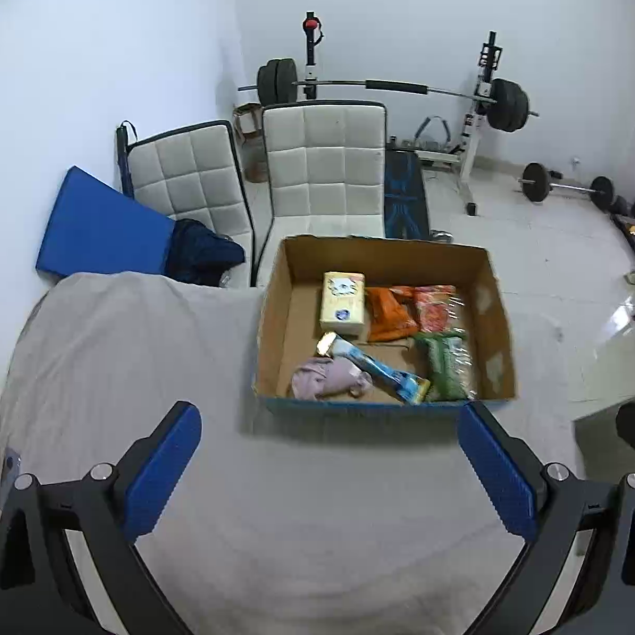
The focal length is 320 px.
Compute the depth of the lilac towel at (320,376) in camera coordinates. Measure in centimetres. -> about 42.8 centimetres
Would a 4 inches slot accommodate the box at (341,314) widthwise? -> yep
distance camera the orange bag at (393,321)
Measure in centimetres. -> about 48.9 centimetres
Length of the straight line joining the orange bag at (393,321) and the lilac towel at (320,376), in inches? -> about 5.7 inches
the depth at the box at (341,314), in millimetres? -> about 481 millimetres
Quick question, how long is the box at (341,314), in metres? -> about 0.101 metres
